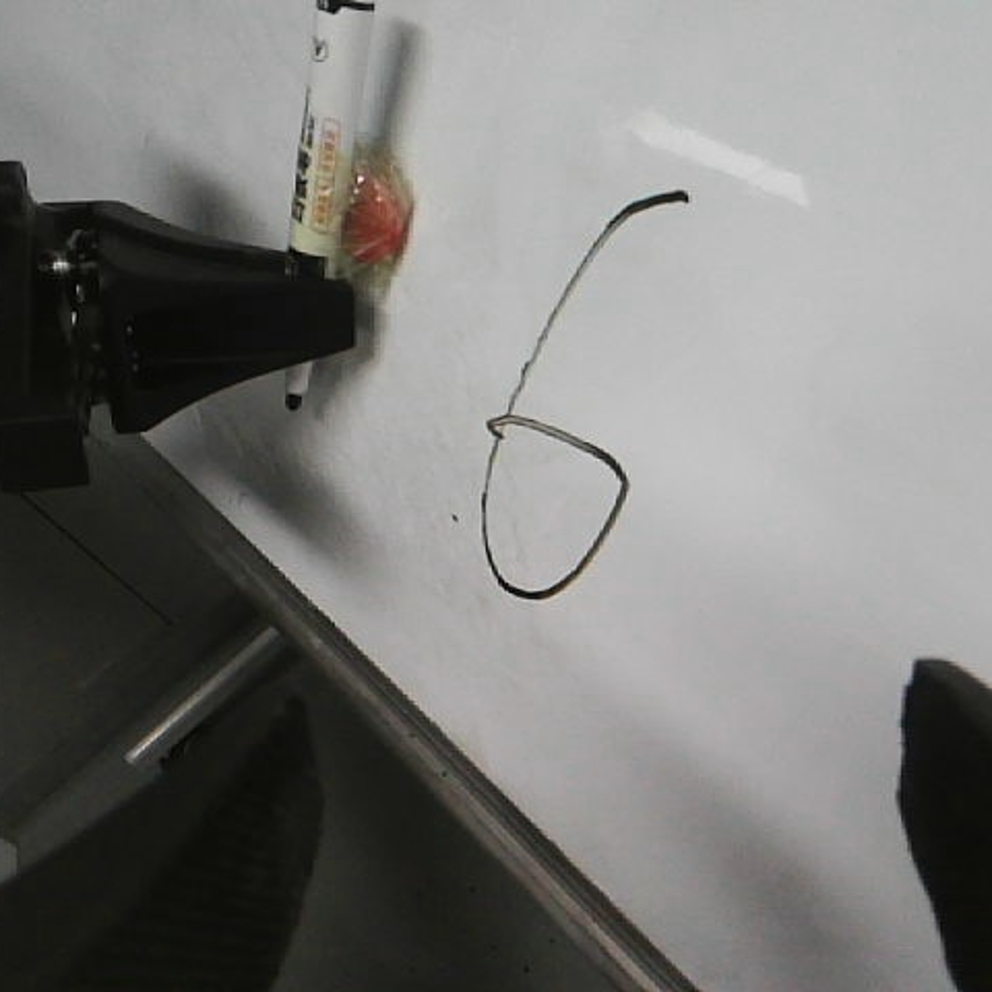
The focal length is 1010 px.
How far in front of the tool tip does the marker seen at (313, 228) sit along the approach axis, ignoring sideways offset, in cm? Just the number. 21.9
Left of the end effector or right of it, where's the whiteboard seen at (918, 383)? right
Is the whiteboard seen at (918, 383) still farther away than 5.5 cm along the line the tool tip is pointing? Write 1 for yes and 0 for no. 1
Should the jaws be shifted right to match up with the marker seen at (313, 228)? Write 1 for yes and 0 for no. 0
